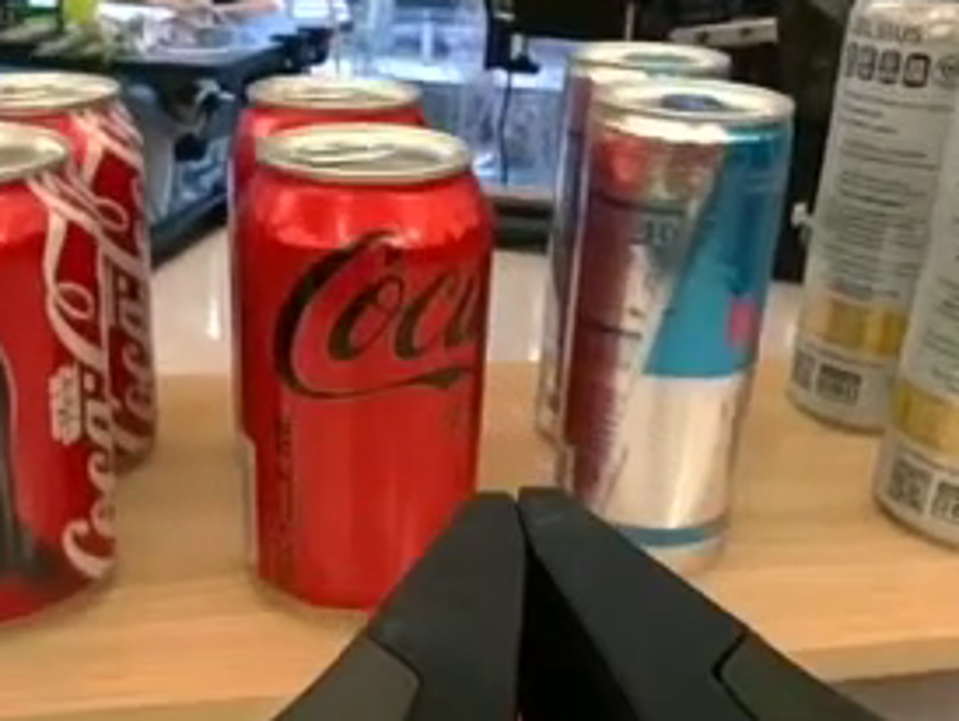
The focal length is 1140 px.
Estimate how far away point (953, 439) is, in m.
0.334
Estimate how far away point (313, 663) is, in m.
0.287
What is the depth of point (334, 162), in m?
0.271
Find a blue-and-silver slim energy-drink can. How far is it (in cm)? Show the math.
Location: (691, 138)
Edges: (571, 304), (758, 331)
Apparent size = sqrt((758 - 571)^2 + (331 - 304)^2) = 189 px
Physical size: about 5.0 cm
Depth = focal length * physical size / apparent size = 1140 * 5.0 / 189 = 30.2 cm
